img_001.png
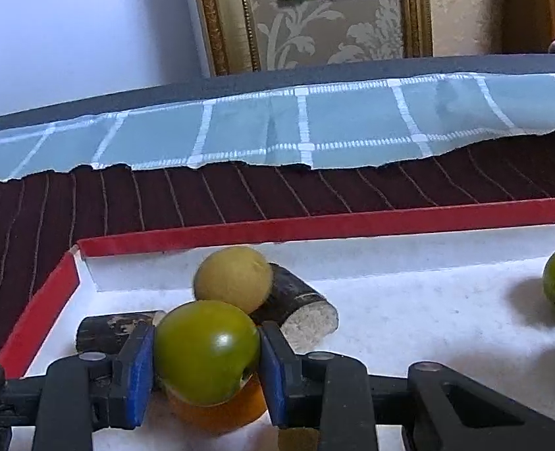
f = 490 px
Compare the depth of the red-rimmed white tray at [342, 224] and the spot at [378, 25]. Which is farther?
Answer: the spot at [378, 25]
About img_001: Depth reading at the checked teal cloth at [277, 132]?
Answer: ~0.41 m
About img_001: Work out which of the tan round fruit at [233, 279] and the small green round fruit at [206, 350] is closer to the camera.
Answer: the small green round fruit
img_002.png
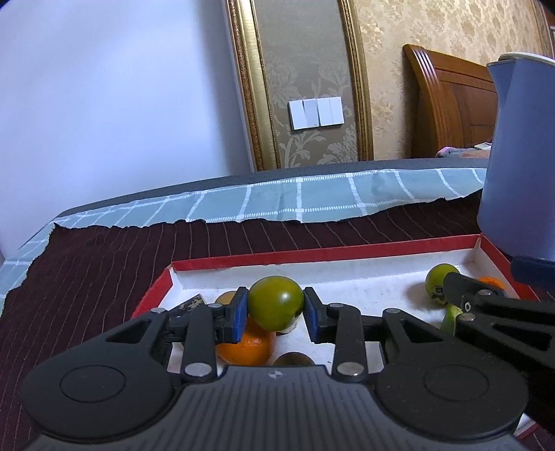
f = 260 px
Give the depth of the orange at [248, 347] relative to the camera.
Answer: ~0.16 m
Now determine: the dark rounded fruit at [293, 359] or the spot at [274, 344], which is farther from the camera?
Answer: the spot at [274, 344]
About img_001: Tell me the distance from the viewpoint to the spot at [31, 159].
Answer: ~0.44 m
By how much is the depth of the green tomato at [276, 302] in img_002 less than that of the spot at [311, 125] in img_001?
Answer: 0.28 m
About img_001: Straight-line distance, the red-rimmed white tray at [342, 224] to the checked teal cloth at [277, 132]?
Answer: ~0.19 m
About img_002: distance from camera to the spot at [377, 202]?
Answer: ~0.37 m
